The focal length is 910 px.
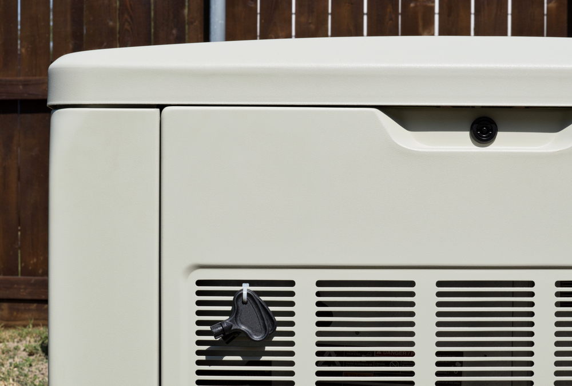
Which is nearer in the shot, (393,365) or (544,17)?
(393,365)

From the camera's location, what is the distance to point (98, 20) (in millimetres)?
5926

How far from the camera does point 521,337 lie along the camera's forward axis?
149 cm

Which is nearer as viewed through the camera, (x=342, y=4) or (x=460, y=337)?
(x=460, y=337)

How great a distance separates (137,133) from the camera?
1.48 m

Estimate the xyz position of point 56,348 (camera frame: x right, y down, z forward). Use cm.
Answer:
(-38, 26, 150)

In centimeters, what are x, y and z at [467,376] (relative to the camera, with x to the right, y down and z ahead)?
(31, 31, 155)

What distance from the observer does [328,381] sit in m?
1.52

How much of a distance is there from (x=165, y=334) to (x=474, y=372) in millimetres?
534

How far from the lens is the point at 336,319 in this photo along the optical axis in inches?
58.1

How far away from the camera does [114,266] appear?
148cm

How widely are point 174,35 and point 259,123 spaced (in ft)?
14.8

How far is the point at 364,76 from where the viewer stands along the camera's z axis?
1.47 metres

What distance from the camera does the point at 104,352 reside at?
1.49 meters

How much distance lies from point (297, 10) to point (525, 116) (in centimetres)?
429

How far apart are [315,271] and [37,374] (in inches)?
143

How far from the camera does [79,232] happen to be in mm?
1479

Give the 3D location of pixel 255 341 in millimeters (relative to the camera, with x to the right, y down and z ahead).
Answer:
(-48, 237, 1458)

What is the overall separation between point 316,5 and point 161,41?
3.42ft

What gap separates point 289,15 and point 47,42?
1.61 m
